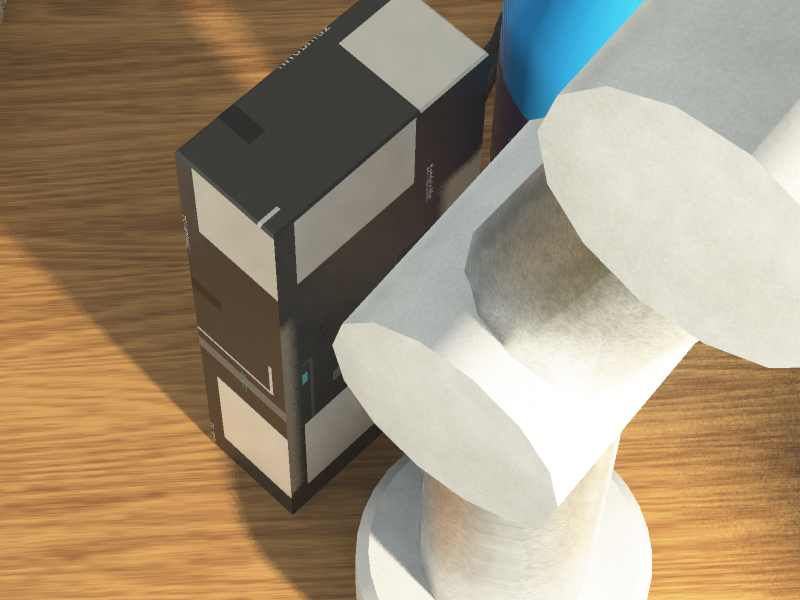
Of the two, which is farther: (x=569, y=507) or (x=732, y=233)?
(x=569, y=507)

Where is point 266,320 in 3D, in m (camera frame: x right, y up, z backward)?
(-0.037, -0.006, -0.662)

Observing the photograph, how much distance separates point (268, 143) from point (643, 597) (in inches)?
7.88

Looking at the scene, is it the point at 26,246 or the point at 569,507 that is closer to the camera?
the point at 569,507

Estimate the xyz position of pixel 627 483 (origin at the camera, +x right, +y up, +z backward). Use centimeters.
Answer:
(7.5, -6.1, -78.2)

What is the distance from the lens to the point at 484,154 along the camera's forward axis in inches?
33.15

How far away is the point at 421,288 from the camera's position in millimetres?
568

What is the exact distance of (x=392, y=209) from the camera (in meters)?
0.664

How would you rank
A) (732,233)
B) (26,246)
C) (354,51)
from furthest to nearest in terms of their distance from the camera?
(26,246) → (354,51) → (732,233)

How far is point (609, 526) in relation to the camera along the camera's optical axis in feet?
2.417

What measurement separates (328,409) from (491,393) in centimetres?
18.7

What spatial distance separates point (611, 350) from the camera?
526 mm

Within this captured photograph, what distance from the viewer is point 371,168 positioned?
63.3cm

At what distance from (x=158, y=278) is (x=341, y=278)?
162mm

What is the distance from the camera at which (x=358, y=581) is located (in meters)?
0.731

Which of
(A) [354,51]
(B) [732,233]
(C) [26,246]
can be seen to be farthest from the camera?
(C) [26,246]

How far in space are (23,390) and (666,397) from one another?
21.7cm

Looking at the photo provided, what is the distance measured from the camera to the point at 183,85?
0.854 meters

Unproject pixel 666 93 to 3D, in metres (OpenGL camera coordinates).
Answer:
(0.046, 0.036, -0.410)

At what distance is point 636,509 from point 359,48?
0.188 m

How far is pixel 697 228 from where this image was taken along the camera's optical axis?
43.2cm
